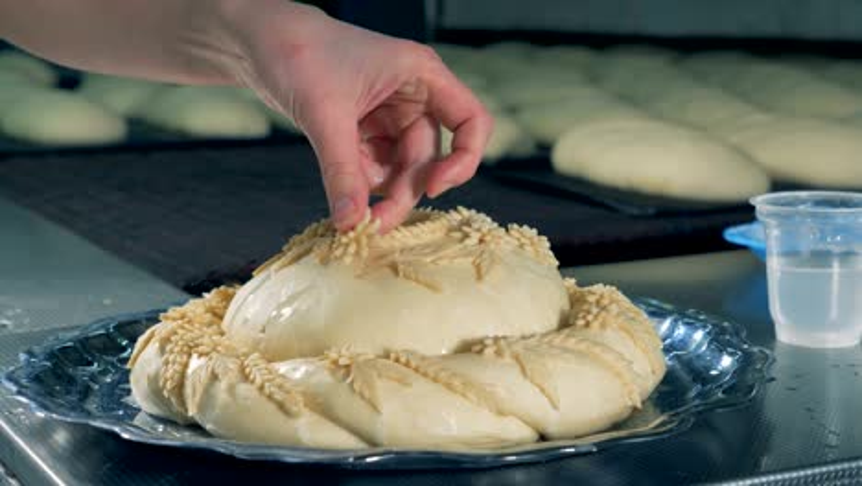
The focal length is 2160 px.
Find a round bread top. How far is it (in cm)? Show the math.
Location: (400, 289)
Edges: (227, 312), (559, 275)
Size in the image = sqrt((559 - 227)^2 + (312 - 275)^2) = 334 px
Physical size: about 18.3 cm
Depth = focal length * physical size / size in the image = 2160 * 18.3 / 334 = 118.3 cm
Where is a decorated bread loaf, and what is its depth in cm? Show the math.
Location: (402, 343)
Edges: (133, 354), (656, 335)
Size in the image = sqrt((656 - 133)^2 + (354 - 335)^2) = 523 px
Physical size: about 28.0 cm
Depth = focal length * physical size / size in the image = 2160 * 28.0 / 523 = 115.6 cm
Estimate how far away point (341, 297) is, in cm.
117.0
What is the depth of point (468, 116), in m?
1.269
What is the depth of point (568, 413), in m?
1.124
